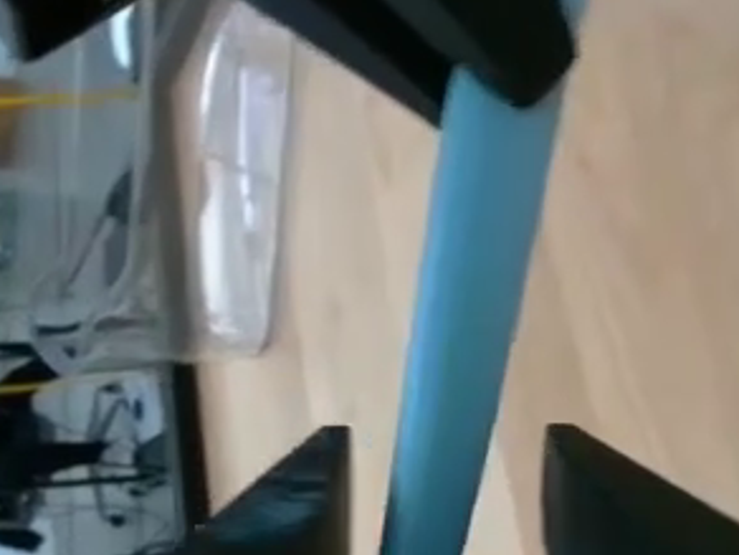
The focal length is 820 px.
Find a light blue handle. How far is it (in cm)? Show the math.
Pixel: (497, 138)
Opposite edges: (413, 324), (513, 341)
Apparent span = √((513 − 413)² + (341 − 324)²) = 101 px
Actual span ≈ 1.2 cm
Distance from the camera = focal length × actual span / apparent span = 820 × 1.2 / 101 = 9.7 cm
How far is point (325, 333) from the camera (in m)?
0.409
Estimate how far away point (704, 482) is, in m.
0.216
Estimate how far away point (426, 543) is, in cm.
8.8
